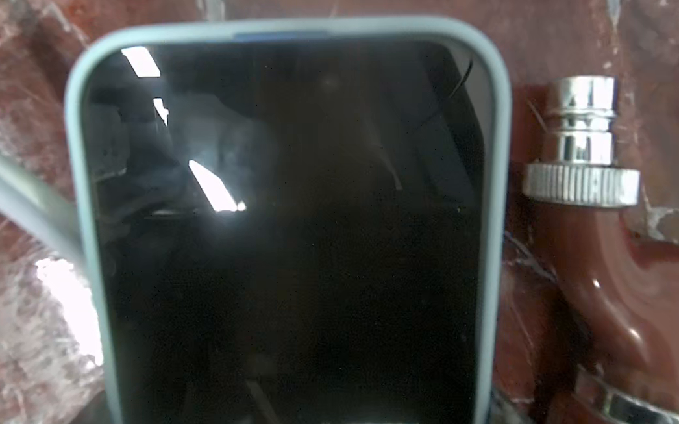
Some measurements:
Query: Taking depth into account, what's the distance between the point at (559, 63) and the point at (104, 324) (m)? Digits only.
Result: 0.125
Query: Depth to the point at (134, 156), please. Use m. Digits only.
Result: 0.081
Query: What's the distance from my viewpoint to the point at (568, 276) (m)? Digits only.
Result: 0.114
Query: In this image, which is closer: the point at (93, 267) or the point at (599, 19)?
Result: point at (93, 267)
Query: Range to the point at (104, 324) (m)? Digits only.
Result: 0.087
